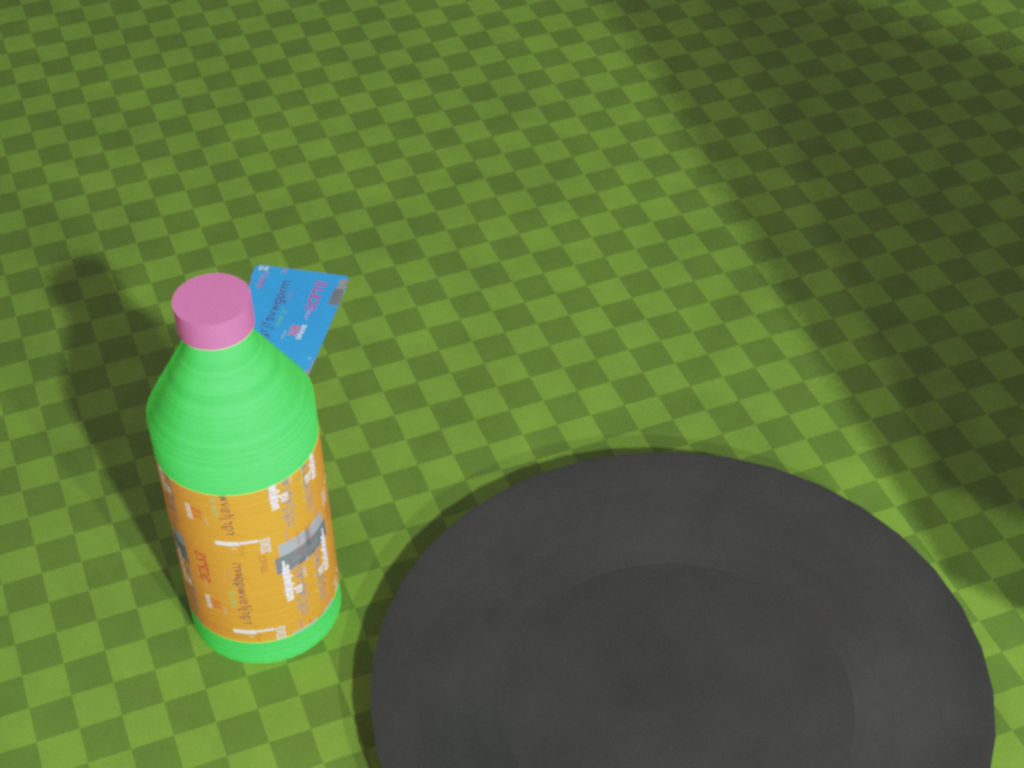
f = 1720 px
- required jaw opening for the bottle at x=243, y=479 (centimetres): 6.6
